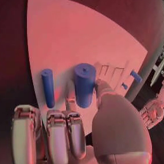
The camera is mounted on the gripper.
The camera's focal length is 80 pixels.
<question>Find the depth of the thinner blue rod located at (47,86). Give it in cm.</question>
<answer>9.4 cm.</answer>
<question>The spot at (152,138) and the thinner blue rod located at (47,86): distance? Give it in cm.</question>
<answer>152.0 cm.</answer>
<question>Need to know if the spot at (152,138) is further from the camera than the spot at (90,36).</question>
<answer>Yes.</answer>
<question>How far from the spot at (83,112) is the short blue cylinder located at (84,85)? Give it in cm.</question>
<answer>10.3 cm.</answer>
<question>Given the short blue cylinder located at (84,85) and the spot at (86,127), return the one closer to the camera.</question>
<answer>The short blue cylinder located at (84,85).</answer>
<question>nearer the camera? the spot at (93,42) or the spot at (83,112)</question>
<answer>The spot at (93,42).</answer>
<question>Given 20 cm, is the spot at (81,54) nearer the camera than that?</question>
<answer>Yes.</answer>
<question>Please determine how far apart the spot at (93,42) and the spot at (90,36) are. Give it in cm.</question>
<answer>1.0 cm.</answer>
